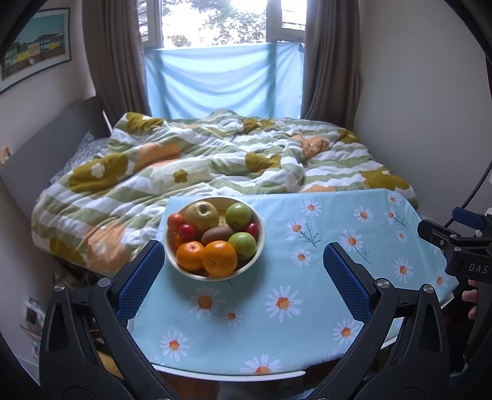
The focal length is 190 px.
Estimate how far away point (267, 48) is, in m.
1.193
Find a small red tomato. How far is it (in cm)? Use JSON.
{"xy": [175, 220], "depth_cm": 35.0}
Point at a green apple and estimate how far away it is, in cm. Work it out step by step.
Pixel: (238, 214)
Endpoints: (229, 206), (247, 224)
Apparent size = √((247 - 229)² + (224 - 206)²) = 25 px
Actual size ≈ 5.1 cm
Distance = focal length × actual size / apparent size = 190 × 5.1 / 25 = 38.8 cm
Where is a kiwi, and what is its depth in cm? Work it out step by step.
Pixel: (219, 232)
Endpoints: (201, 238), (233, 231)
Apparent size = √((233 - 201)² + (238 - 231)²) = 33 px
Actual size ≈ 6.0 cm
Distance = focal length × actual size / apparent size = 190 × 6.0 / 33 = 34.5 cm
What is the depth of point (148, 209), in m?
0.695
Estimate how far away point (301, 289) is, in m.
0.294
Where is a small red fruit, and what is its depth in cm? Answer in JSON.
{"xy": [251, 228], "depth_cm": 36.1}
